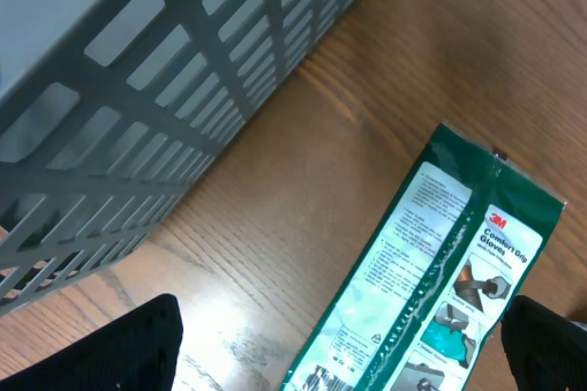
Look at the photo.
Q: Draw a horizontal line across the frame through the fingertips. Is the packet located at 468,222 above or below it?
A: The packet located at 468,222 appears above the fingertips in the frame.
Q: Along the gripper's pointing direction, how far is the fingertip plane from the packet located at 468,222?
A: Something like 8.4 inches.
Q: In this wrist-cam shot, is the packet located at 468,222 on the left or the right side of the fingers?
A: Should be right.
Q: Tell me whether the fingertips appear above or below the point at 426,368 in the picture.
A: In the picture, the fingertips are above the point at 426,368.
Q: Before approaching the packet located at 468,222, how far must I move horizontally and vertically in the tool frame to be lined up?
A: The gripper should go 4.5 inches right and 4.1 inches down.
